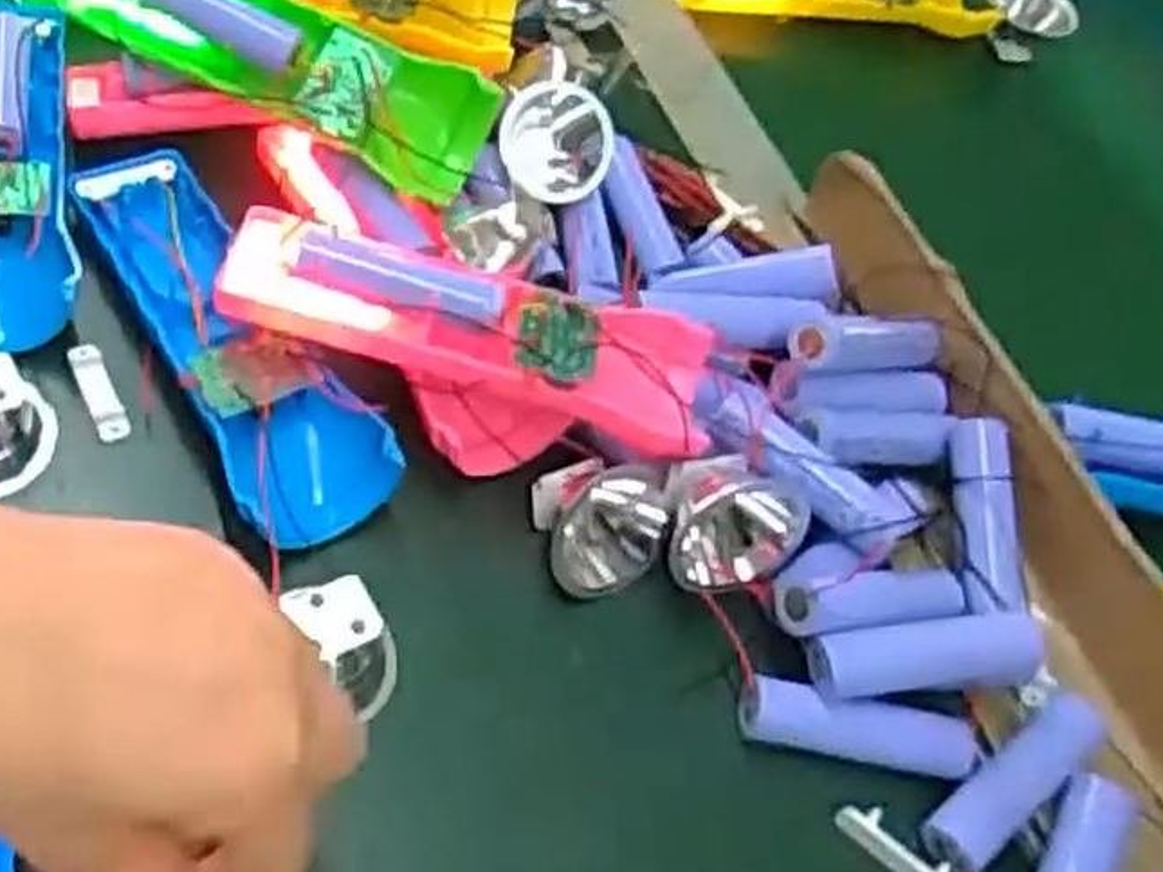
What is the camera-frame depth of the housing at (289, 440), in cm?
43.3
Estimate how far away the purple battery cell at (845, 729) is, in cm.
38.2
